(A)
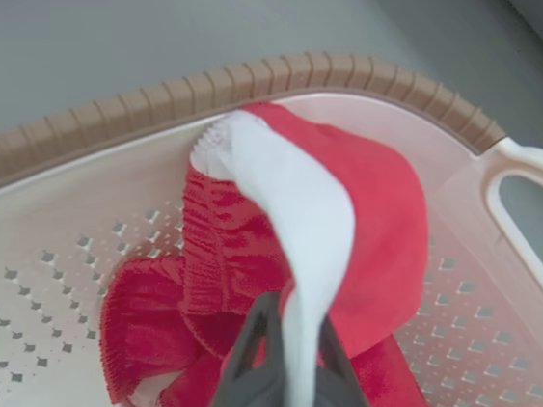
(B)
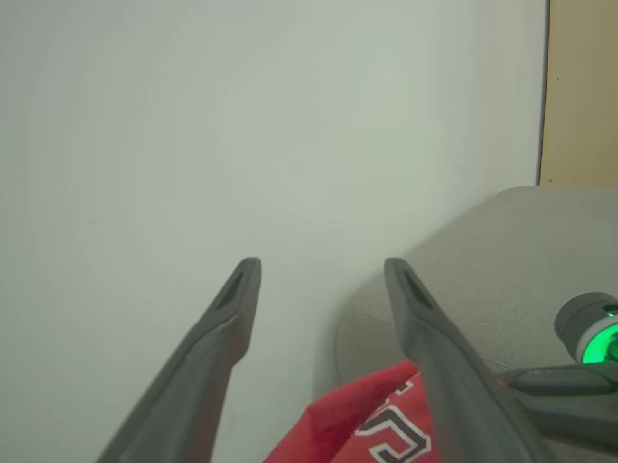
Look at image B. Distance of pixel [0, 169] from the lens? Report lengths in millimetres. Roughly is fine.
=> 343
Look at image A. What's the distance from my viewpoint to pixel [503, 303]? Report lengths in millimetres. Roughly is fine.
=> 169
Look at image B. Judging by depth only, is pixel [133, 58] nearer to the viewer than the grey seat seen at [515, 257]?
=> yes
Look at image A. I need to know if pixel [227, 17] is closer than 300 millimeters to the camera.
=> no
